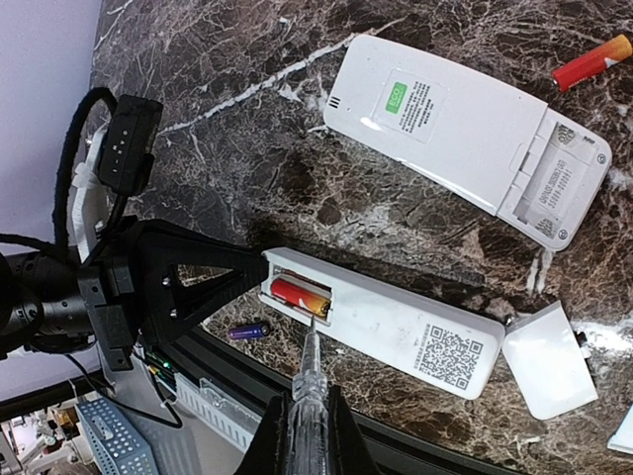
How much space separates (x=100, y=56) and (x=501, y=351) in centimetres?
61.4

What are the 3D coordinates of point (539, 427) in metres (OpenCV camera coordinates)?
(0.126, 0.103, 0.133)

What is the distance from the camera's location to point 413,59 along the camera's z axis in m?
0.137

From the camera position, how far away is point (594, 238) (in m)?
0.113

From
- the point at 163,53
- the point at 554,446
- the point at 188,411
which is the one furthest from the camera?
the point at 188,411

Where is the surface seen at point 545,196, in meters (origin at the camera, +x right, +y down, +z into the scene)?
(0.104, -0.018, 0.123)

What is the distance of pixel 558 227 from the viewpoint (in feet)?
0.374

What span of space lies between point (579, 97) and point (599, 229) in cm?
5.9

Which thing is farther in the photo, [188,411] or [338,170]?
[188,411]

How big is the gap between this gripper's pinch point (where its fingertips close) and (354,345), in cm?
8.4

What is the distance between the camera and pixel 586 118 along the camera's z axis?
0.354 ft

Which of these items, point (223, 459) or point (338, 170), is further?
point (223, 459)

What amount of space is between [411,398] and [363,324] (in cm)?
6.3

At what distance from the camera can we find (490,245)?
0.146m

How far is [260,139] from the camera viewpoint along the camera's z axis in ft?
0.740

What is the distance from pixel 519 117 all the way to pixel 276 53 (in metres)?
0.161

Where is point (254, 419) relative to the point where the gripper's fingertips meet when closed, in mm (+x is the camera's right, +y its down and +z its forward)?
(-47, 110, 178)

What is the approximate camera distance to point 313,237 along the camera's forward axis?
0.209m

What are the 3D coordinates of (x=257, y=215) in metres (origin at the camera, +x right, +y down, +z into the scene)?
(-0.035, -0.016, 0.237)

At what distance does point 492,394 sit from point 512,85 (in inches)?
6.15

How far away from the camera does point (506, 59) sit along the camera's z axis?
0.125 m

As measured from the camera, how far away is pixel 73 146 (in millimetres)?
120

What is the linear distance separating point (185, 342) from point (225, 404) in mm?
78

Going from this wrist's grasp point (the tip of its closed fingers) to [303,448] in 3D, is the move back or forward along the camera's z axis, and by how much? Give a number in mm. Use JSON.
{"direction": "back", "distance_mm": 29}

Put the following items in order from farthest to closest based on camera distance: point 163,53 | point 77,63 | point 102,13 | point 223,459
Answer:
point 77,63 → point 102,13 → point 223,459 → point 163,53

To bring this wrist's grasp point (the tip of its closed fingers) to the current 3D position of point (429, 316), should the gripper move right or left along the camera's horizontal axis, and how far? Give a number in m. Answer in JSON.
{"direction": "right", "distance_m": 0.056}

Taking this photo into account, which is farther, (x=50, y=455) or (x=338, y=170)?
(x=50, y=455)
